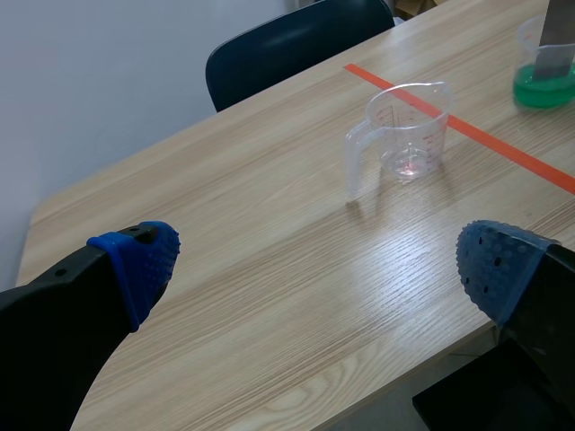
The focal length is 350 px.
Is pixel (263, 185) more distant from the camera than 25 cm?
=> yes
Of pixel (547, 171) and pixel (39, 336), which is a longer way from the camera?
=> pixel (547, 171)
Need depth of pixel (216, 311) from the camera. Answer in centimetres.
=> around 38 cm
I'd like to know which is nearer the camera: pixel (269, 286) or pixel (43, 30).
=> pixel (269, 286)
If I'm looking through this camera, how far away is pixel (137, 398)? Answer in centimetres.
=> around 33 cm
How far off is pixel (269, 286) from pixel (137, 398)? Answer in centimetres.
=> around 17 cm
Estimate how far pixel (547, 171) lies from pixel (216, 311) in the physical scene. Answer in centimetres.
=> around 39 cm
